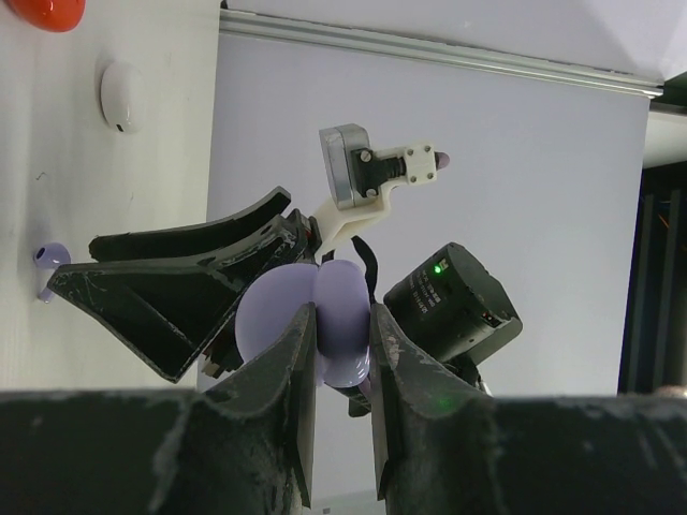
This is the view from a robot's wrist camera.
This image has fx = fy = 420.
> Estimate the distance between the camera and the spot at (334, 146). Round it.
21 centimeters
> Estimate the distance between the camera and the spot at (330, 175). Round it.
22 centimeters
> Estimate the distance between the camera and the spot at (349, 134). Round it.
21 centimeters
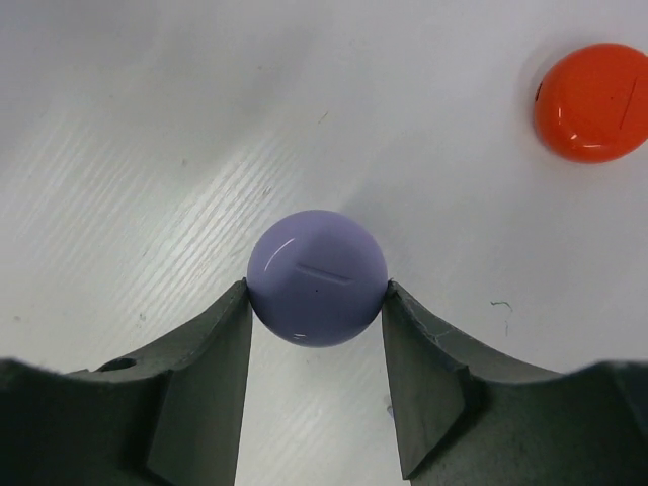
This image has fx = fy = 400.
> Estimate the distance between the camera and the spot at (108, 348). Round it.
20 centimeters
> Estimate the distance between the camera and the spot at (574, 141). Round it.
16 centimeters
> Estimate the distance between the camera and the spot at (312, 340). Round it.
14 centimeters
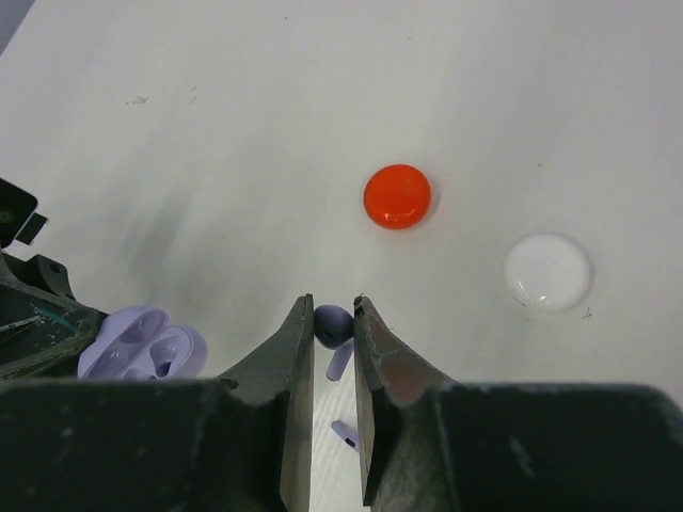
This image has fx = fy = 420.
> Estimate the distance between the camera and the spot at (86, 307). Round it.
19 centimeters
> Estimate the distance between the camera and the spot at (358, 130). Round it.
34 centimeters
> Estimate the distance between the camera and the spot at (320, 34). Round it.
38 centimeters
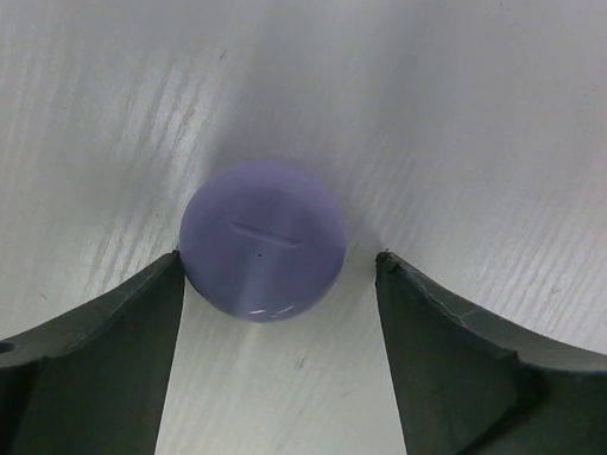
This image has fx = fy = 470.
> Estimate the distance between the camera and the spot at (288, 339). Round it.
16 centimeters
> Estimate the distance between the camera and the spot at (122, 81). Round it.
13 centimeters
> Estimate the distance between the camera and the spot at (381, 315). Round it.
14 centimeters
